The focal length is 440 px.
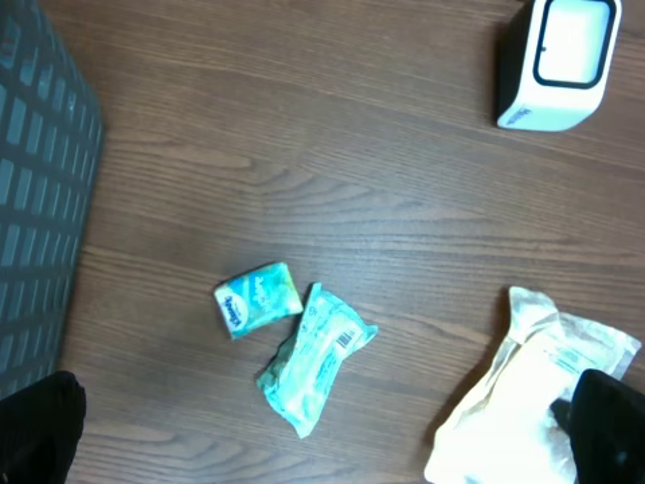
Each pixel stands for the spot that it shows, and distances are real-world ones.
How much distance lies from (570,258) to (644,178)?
133mm

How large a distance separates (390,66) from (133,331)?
385 mm

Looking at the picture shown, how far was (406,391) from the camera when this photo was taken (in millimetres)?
456

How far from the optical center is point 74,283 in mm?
423

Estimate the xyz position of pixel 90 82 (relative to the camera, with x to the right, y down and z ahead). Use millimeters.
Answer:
(-235, -162, 436)

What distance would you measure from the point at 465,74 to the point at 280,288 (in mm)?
312

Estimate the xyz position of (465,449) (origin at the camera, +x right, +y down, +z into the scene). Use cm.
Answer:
(15.0, 21.8, 45.8)

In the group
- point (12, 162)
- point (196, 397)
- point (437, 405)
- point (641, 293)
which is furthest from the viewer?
point (641, 293)

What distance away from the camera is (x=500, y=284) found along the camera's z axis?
1.558ft

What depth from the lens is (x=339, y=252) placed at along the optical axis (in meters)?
0.46

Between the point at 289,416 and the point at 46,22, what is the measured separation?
14.42 inches

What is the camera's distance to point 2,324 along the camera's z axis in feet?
0.95

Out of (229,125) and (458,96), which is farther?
(458,96)

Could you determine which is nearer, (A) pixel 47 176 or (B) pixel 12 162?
(B) pixel 12 162

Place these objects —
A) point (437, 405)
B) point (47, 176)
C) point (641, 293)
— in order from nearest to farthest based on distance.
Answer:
point (47, 176), point (437, 405), point (641, 293)

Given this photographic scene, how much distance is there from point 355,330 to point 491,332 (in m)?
0.15

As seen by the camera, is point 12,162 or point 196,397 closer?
point 12,162

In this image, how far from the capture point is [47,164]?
1.040 ft

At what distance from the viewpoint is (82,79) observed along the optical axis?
35.6 centimetres

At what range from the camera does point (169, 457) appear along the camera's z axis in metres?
0.42

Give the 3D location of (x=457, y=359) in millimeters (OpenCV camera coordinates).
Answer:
(143, 125, 464)

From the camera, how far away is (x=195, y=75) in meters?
0.45

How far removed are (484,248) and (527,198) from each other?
76mm
